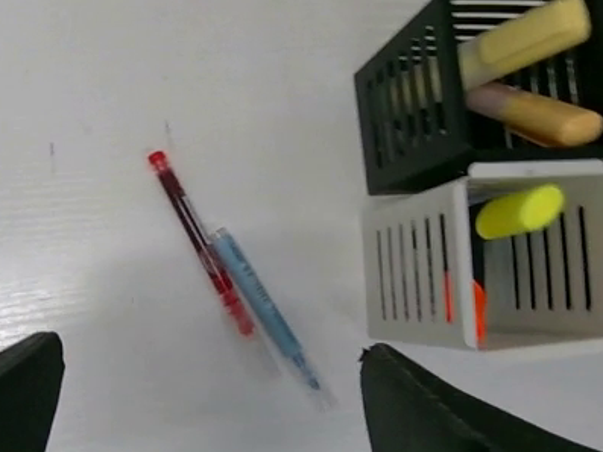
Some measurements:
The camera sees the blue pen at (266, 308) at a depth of 33 cm.
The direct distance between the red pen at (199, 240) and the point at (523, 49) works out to 19 cm.
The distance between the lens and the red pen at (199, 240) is 33 cm.
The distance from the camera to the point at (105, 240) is 31 cm.
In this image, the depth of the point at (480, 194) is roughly 29 cm.
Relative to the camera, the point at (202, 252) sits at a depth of 33 cm.
